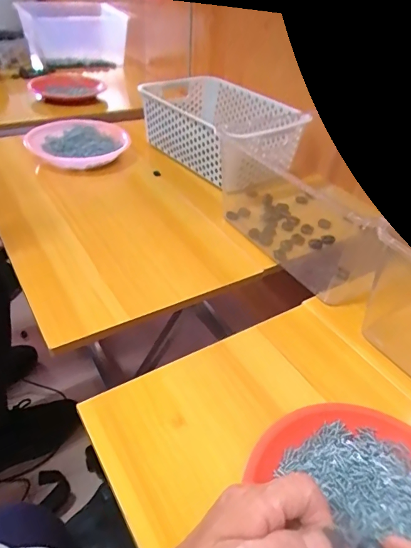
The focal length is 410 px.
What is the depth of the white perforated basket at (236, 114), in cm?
81.0
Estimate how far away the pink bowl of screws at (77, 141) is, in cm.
82.1
